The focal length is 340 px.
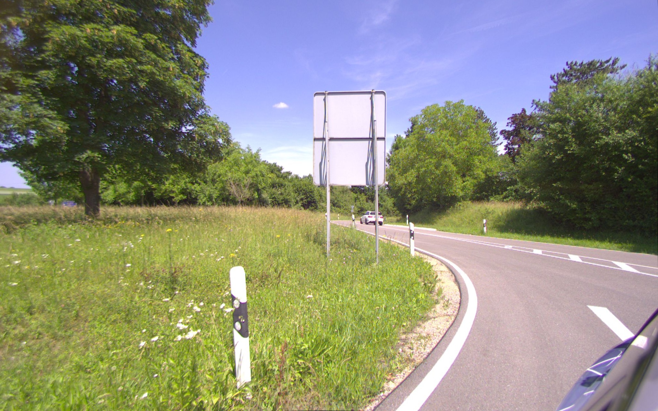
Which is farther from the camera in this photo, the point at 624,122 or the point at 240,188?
the point at 240,188

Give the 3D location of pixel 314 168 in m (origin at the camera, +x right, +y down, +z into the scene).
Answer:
(-0.28, -0.89, 9.53)

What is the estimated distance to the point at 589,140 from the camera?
2029 centimetres

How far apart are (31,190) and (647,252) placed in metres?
47.6

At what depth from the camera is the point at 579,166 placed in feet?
67.7

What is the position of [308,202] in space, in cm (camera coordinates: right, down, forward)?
(-293, 23, 6165)

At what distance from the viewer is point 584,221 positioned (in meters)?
19.0

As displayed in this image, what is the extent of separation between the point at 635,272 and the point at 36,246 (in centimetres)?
1316

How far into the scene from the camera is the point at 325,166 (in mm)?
9437

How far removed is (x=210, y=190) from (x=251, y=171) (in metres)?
6.41

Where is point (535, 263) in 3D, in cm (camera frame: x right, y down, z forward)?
(563, 159, 907)

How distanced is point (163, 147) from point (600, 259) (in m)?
15.2

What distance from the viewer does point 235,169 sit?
4274 cm

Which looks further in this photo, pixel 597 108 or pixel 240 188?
pixel 240 188

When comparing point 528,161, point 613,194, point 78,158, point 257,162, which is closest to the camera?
point 78,158

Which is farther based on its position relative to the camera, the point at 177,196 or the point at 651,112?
the point at 177,196

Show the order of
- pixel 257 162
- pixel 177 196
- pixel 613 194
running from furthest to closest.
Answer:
pixel 257 162 > pixel 177 196 > pixel 613 194

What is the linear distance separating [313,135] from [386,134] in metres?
1.97

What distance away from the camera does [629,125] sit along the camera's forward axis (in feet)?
56.4

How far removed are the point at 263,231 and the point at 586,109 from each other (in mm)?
17439

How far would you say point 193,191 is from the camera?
45282 millimetres

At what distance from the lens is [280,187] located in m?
52.6

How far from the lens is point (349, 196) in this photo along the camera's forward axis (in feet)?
255
